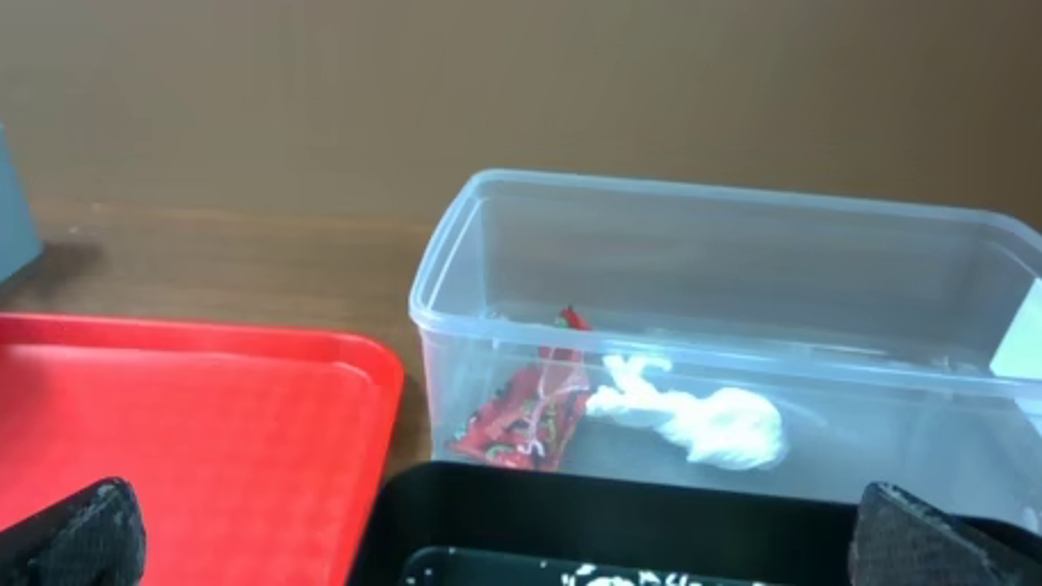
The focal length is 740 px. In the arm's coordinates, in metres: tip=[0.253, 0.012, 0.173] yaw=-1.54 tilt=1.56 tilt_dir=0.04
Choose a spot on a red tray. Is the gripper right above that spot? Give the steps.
Red tray: at (14, 407)
Spot straight below the gripper: below the image
Error right in the image ≈ -0.254 m
Error up in the image ≈ 0.245 m
Image right, in the arm's axes = (cos(yaw), sin(yaw)) = (cos(-1.54), sin(-1.54)) = (0.031, -1.000)
Image up, in the arm's axes = (-sin(yaw), cos(yaw)) = (1.000, 0.031)
Move = error right * image right + error up * image up = -0.254 * (0.031, -1.000) + 0.245 * (1.000, 0.031) = (0.237, 0.262) m
Goal = tip + move = (0.253, 0.012) + (0.237, 0.262) = (0.490, 0.274) m
Distance to move = sqrt(0.237^2 + 0.262^2) = 0.353 m
Lined up (within 0.02 m)? 0.353 >= 0.02, so no
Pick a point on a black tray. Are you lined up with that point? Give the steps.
Black tray: at (470, 523)
Spot straight below the gripper: below the image
Error right in the image ≈ -0.007 m
Error up in the image ≈ 0.165 m
Image right, in the arm's axes = (cos(yaw), sin(yaw)) = (cos(-1.54), sin(-1.54)) = (0.031, -1.000)
Image up, in the arm's axes = (-sin(yaw), cos(yaw)) = (1.000, 0.031)
Move = error right * image right + error up * image up = -0.007 * (0.031, -1.000) + 0.165 * (1.000, 0.031) = (0.165, 0.012) m
Goal = tip + move = (0.253, 0.012) + (0.165, 0.012) = (0.418, 0.024) m
Distance to move = sqrt(0.165^2 + 0.012^2) = 0.165 m
Lined up (within 0.02 m)? 0.165 >= 0.02, so no
